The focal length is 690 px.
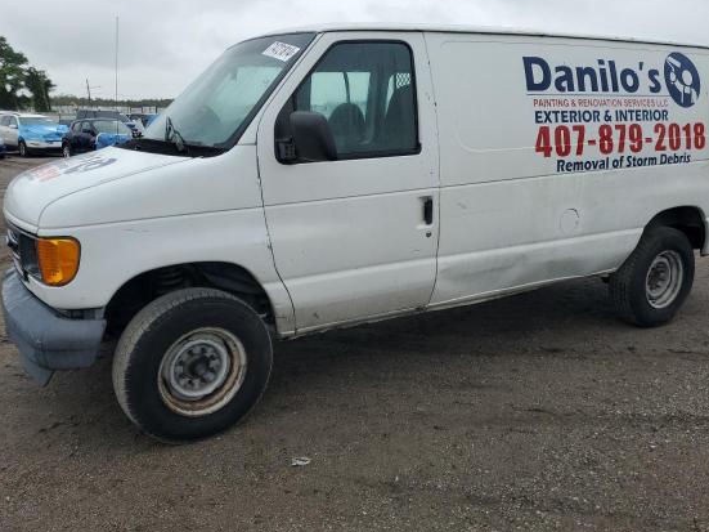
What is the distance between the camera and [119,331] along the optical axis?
3925mm

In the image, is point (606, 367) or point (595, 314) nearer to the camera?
point (606, 367)

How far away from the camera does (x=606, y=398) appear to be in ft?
13.4

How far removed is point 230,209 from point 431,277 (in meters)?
1.33

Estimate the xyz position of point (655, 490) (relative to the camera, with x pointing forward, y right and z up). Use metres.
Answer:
(3.14, 1.38, -1.03)

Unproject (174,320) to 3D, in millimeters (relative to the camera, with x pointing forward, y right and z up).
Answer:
(3462, -902, -270)

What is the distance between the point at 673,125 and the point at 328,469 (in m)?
3.60

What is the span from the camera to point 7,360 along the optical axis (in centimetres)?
486

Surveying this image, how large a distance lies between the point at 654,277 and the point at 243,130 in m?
3.59

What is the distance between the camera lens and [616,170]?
15.7 ft

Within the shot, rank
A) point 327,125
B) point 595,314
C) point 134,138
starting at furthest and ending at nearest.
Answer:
point 595,314
point 134,138
point 327,125

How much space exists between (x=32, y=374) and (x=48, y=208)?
0.92 meters

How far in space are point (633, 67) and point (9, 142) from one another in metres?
25.9

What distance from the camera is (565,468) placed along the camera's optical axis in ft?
11.0

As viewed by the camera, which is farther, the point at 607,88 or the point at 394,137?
the point at 607,88

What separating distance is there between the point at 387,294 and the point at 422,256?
309 mm

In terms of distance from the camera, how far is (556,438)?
363 cm

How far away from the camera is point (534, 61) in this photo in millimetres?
4433

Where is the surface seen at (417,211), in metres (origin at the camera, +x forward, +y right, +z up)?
(4.01, 0.37, 0.32)

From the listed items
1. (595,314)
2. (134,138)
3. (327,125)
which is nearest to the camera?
(327,125)

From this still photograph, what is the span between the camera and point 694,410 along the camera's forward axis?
12.9ft

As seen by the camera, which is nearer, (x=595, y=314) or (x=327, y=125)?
(x=327, y=125)

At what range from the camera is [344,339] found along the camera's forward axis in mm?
5202
